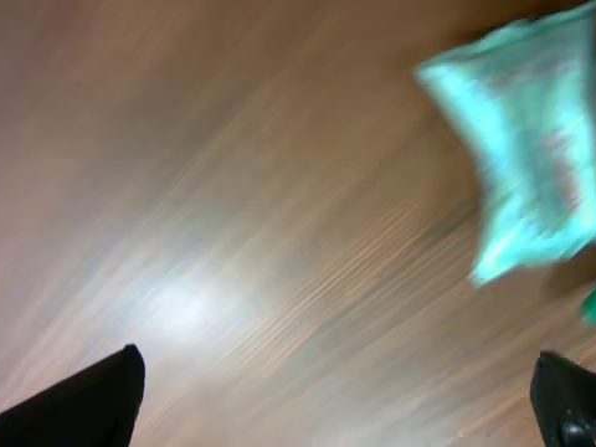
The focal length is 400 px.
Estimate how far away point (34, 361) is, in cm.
34.6
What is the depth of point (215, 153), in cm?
26.7
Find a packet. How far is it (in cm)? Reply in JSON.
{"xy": [508, 85], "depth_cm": 19.3}
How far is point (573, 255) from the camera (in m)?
0.239
